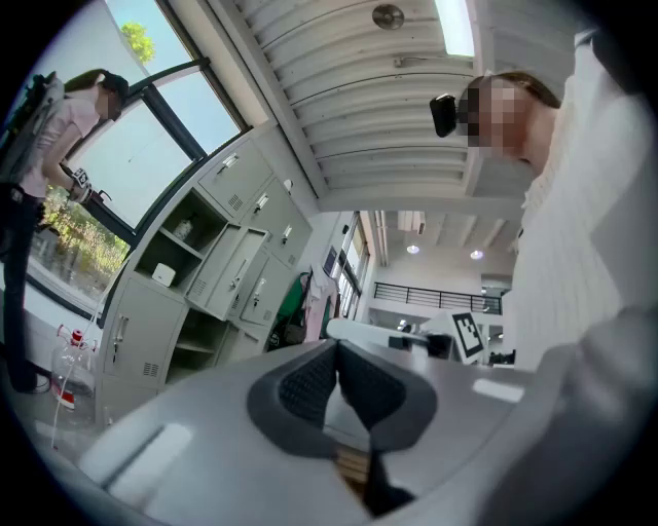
[INFO] pixel (x=436, y=271) depth value: 15 ft
[INFO] Euclidean distance pixel (x=311, y=307) to pixel (x=423, y=297): 16 ft
[INFO] additional distance pixel (x=395, y=218) beyond pixel (x=223, y=141): 11 ft
[INFO] pixel (x=423, y=297) camera depth: 16 ft
[INFO] pixel (x=311, y=307) depth estimate: 6 ft
[INFO] Distance (pixel (x=436, y=271), pixel (x=223, y=141)): 20 ft
[INFO] Euclidean pixel (x=395, y=218)–pixel (x=318, y=294): 12 ft
[INFO] pixel (x=268, y=360) vs pixel (x=318, y=294) closest: Pixel (x=268, y=360)
